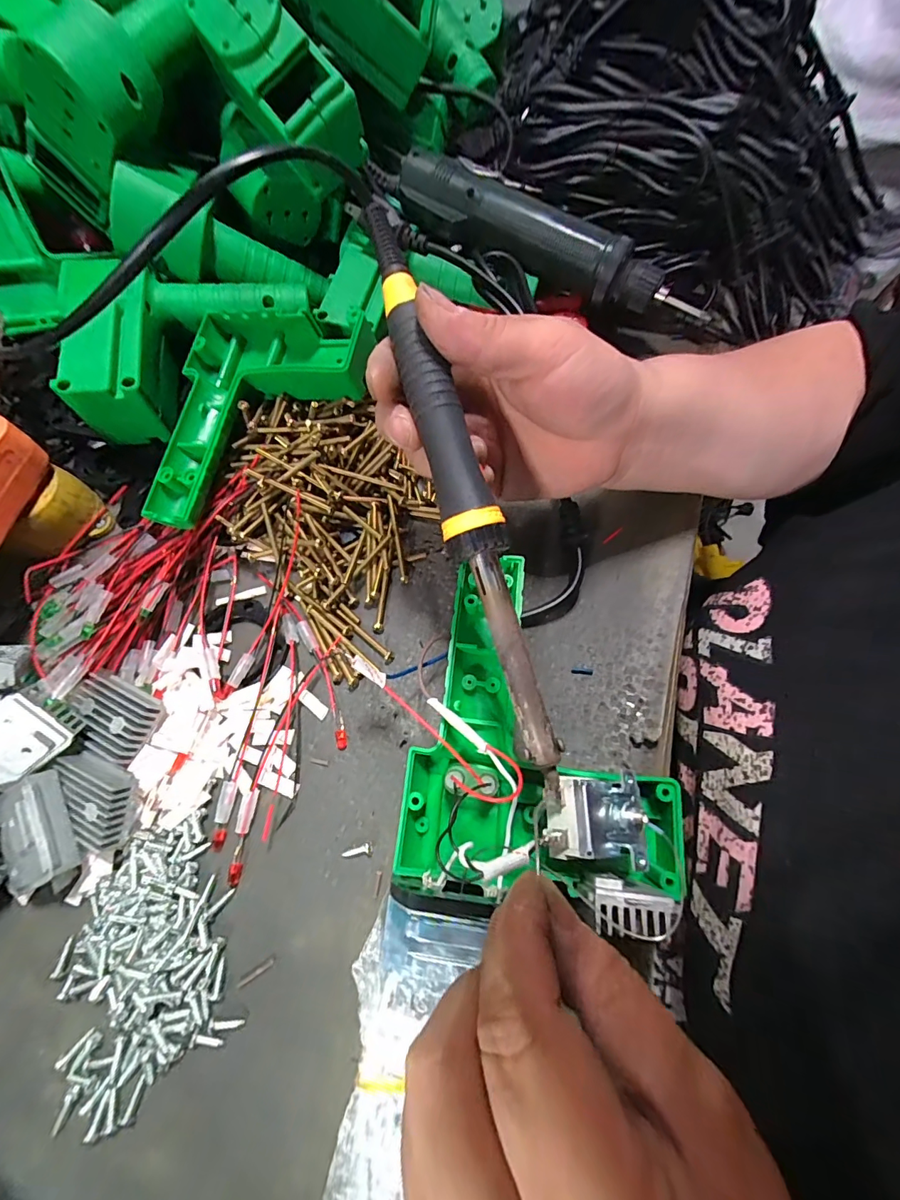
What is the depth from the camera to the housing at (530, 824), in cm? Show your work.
Edge pixels: (460, 567), (460, 918)
Physical size across the view ≈ 16.0 cm
Size in pixels = 918 − 567 = 351 px
Focal length ≈ 440 px
Depth = focal length × physical size / size in pixels = 440 × 16.0 / 351 = 20.1 cm
